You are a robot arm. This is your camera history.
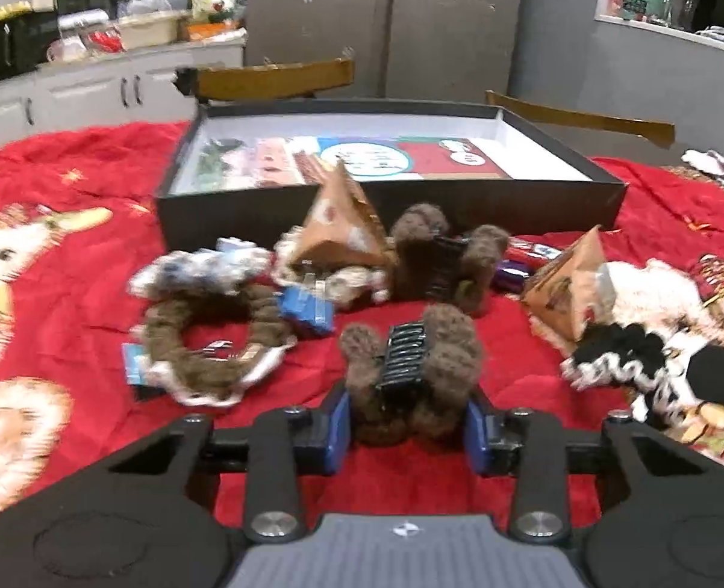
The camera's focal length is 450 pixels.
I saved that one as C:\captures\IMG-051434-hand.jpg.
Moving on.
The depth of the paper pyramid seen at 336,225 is 20.8 cm.
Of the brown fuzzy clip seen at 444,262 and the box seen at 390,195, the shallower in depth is the brown fuzzy clip.
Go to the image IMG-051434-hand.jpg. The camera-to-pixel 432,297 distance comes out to 22.3 cm.
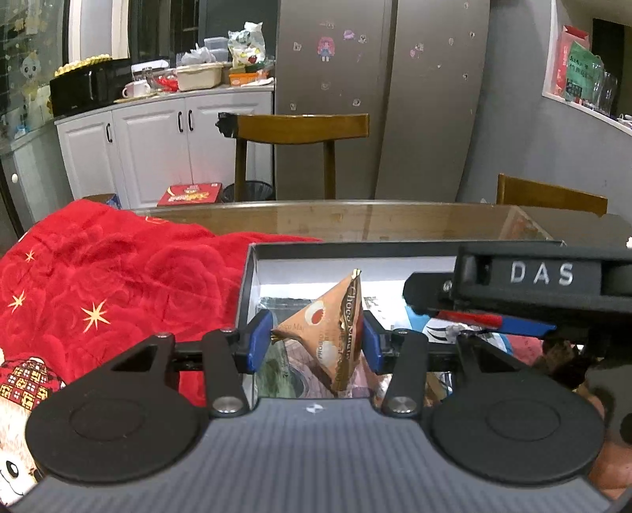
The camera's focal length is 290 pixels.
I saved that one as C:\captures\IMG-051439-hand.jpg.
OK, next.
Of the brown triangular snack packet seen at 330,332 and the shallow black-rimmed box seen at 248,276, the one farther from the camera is the shallow black-rimmed box.
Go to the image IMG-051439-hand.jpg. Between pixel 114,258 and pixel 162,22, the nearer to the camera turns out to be pixel 114,258.
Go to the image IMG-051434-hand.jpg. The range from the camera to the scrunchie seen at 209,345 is 19.2 cm.
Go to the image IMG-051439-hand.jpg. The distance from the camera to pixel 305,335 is 13.4 cm.
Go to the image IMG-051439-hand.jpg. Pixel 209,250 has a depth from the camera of 23.2 cm.
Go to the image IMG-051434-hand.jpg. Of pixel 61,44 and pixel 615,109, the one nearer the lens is pixel 615,109.
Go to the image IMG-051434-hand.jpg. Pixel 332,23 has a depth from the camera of 119.8 cm.
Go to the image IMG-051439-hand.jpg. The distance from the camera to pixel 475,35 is 90.1 cm.
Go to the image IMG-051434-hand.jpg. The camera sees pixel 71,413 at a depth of 15.3 cm.
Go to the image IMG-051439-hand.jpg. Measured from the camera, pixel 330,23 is 85.6 cm away.
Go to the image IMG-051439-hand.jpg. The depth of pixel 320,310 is 13.5 cm.
